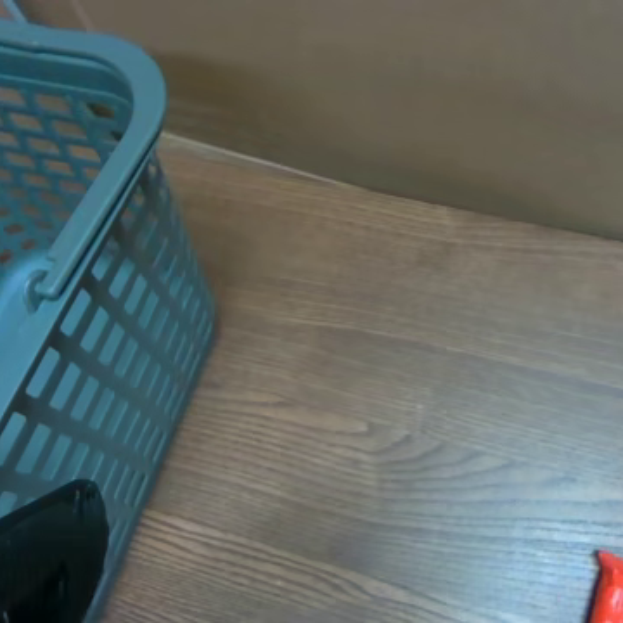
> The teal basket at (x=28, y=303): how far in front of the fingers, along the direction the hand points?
Around 183 millimetres forward.
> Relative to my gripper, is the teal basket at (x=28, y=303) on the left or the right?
I'm going with left.
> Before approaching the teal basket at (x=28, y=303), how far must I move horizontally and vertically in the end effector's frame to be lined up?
It's 184 millimetres left and 47 millimetres down in the gripper's frame.
